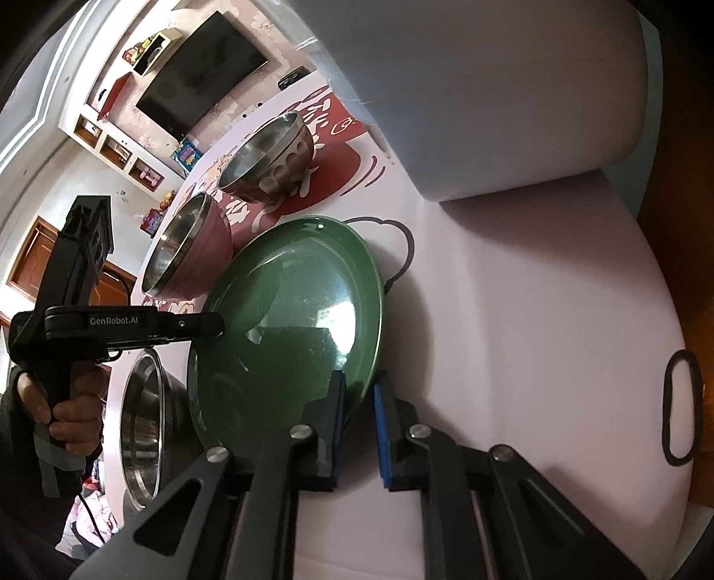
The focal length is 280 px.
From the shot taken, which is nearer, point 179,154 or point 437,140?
point 437,140

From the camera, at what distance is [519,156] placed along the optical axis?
9.2 cm

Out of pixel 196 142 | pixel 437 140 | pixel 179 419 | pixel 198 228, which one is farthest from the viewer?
pixel 196 142

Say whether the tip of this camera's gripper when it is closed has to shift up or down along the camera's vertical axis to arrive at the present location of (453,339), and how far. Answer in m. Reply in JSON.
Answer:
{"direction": "up", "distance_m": 0.022}

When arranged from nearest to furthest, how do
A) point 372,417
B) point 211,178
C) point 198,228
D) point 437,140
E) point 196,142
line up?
point 437,140
point 372,417
point 198,228
point 211,178
point 196,142

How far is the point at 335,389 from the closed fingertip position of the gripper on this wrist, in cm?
2.6

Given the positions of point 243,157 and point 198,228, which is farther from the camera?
point 243,157

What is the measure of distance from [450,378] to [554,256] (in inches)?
3.12

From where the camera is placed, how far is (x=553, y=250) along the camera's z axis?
10.8 centimetres

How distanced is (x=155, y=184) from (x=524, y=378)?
10.308ft

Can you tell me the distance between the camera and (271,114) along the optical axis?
0.485m

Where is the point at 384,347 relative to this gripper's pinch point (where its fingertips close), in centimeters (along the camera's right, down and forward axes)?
(1.2, -1.6, 0.7)

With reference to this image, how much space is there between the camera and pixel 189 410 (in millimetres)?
170

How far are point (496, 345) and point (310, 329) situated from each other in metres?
0.100

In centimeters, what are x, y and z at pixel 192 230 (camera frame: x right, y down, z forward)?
(-13.8, -6.4, 19.0)

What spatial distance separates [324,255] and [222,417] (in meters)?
0.133

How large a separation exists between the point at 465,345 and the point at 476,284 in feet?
0.100

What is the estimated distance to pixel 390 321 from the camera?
14.1 centimetres

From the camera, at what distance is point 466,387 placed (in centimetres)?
10.9

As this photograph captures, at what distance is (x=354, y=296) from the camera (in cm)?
14.5

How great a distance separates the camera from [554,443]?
0.079 meters

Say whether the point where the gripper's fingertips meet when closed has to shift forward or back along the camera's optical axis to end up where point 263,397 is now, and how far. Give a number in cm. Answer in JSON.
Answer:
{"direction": "forward", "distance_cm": 2.7}

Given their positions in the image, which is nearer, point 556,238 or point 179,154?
point 556,238

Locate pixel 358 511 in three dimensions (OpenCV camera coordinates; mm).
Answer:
(0, 99, 106)

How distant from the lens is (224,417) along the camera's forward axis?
164 mm

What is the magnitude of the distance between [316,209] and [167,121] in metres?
2.501

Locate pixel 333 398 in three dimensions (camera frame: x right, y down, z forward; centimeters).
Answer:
(-0.9, 3.4, 9.9)
